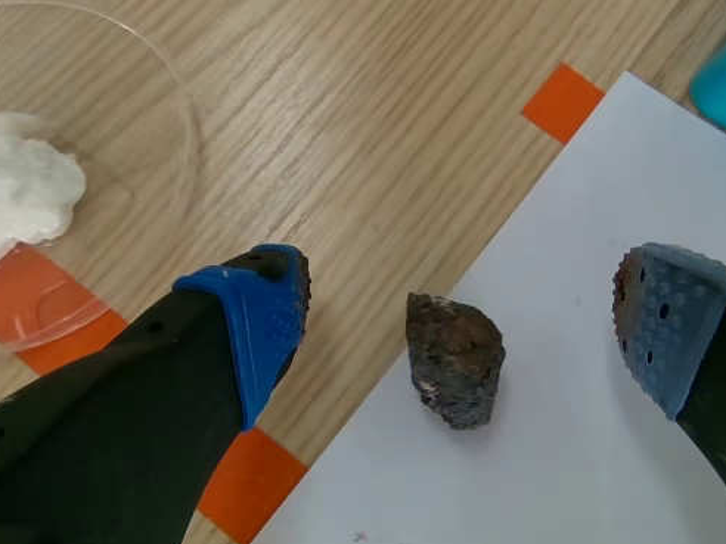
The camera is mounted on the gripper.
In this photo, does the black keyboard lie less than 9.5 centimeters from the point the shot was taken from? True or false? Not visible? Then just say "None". None
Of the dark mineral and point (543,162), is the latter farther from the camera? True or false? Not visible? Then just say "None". True.
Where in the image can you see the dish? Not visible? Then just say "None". (188,127)
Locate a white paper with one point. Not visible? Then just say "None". (598,527)
